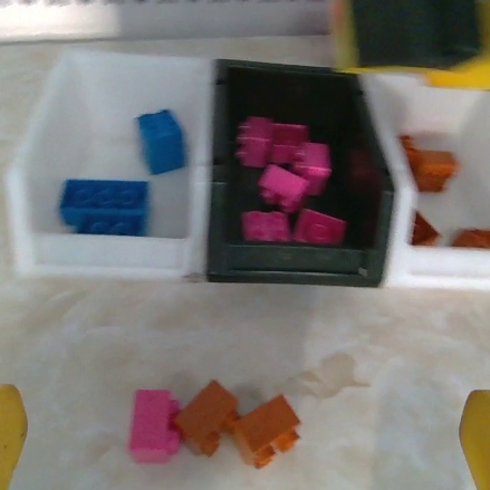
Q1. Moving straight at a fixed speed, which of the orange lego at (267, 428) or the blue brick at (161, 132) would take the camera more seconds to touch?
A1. The blue brick

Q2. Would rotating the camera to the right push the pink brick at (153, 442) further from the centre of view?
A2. Yes

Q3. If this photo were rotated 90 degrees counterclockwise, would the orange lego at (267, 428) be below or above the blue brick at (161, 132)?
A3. Above

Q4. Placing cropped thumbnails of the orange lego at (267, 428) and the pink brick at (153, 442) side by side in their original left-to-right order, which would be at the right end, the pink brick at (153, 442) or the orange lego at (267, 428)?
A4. The orange lego

